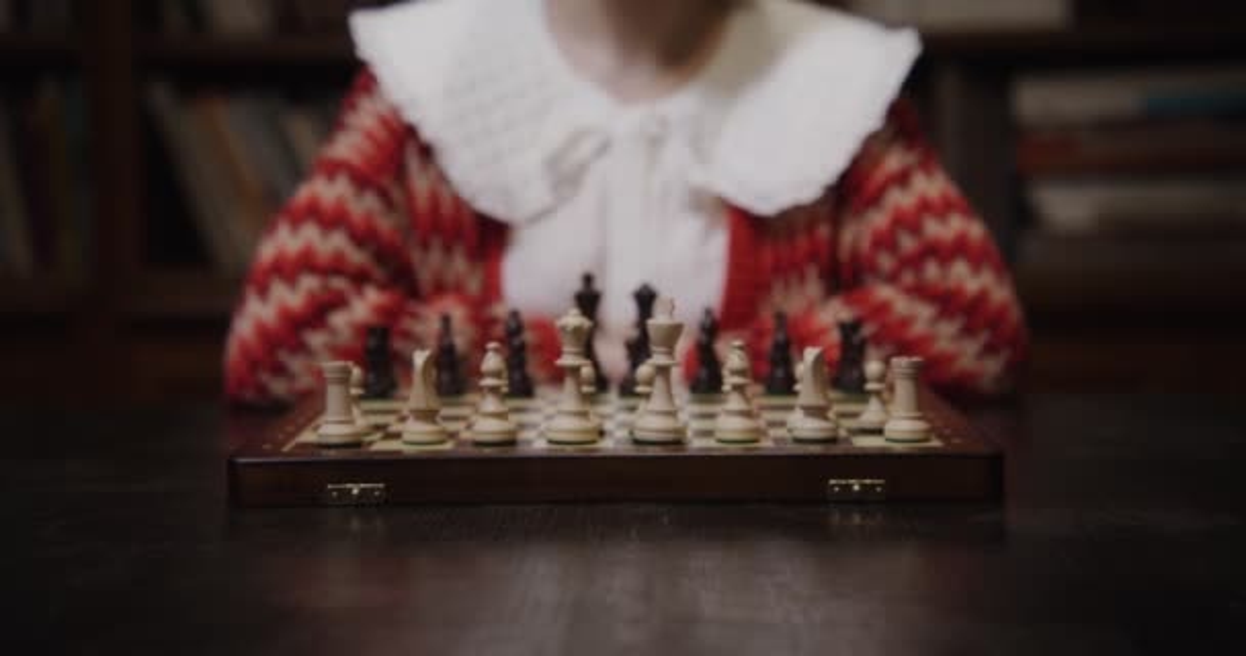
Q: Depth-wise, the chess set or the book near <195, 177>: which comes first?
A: I'd say the chess set.
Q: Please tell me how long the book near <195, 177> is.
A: That's around 0.7 feet.
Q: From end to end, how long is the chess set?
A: around 1.3 feet
